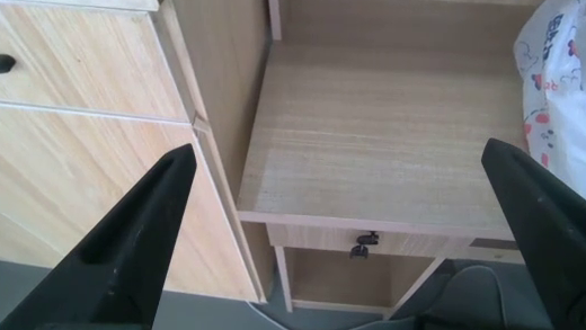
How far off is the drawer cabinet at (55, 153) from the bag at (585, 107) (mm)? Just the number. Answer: 583
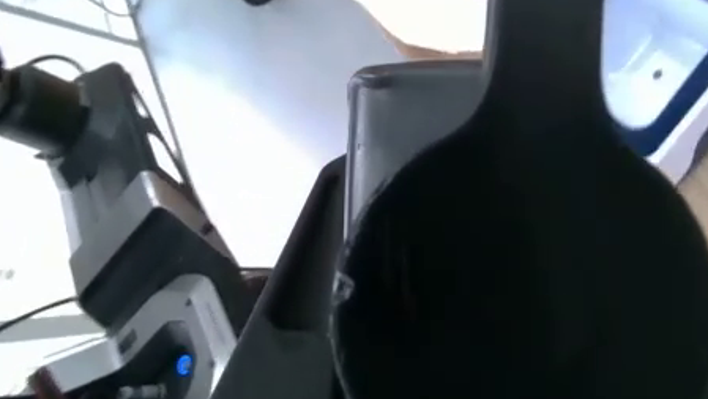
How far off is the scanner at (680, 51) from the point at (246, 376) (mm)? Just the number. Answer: 288
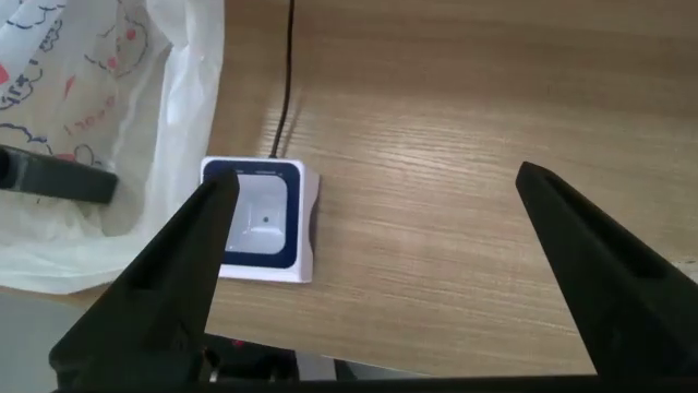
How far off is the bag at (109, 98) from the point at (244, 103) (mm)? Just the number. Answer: 161
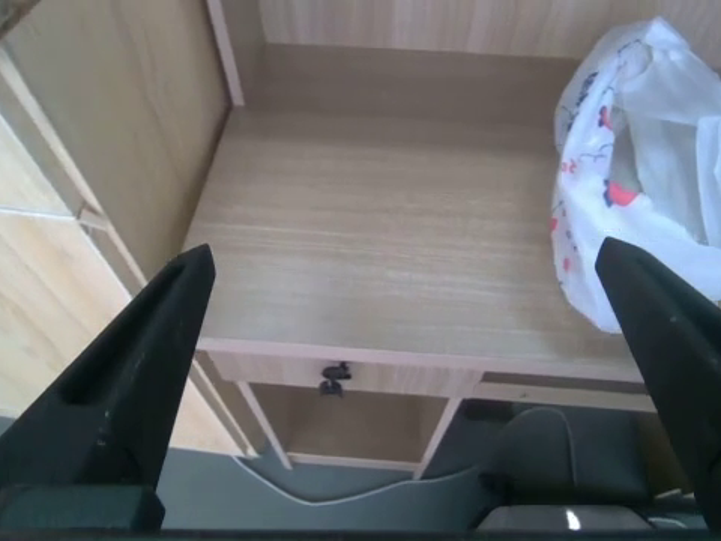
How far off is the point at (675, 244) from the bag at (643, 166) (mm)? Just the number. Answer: 204
